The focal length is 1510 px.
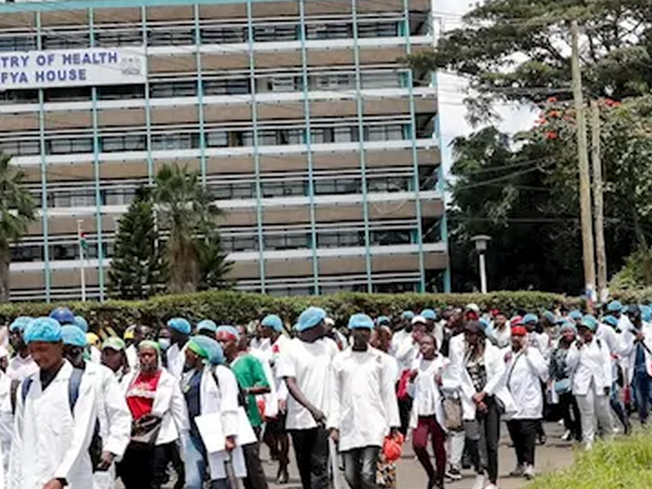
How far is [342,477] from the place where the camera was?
16.9 metres

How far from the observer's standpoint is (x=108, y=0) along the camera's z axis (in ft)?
210

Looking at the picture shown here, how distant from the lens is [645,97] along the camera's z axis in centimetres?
4476

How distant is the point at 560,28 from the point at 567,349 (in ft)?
99.0

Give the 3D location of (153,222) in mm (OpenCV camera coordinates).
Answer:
(-6013, -773, 52201)

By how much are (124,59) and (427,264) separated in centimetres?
1531

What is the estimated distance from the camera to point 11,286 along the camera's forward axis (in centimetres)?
6047

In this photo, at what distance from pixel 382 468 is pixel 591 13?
36841 millimetres

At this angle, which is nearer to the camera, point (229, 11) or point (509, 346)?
point (509, 346)

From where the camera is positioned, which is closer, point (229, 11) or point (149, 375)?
point (149, 375)

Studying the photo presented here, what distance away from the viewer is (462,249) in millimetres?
61132

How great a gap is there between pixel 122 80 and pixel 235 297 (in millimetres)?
24582

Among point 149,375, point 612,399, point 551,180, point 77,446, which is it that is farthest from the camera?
point 551,180

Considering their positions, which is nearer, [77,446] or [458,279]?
[77,446]

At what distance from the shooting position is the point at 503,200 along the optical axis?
5688 cm

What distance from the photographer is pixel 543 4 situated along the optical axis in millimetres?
49398

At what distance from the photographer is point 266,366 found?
14.0m

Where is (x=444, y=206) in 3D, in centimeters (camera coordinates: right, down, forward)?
(482, -160, 6229)

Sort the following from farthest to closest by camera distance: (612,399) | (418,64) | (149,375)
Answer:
(418,64) > (612,399) > (149,375)

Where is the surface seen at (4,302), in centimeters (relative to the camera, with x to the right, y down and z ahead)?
(-1121, 201, 5228)

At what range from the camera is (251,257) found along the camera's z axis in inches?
2448

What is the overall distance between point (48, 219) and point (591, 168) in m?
26.3

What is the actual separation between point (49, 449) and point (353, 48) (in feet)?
186
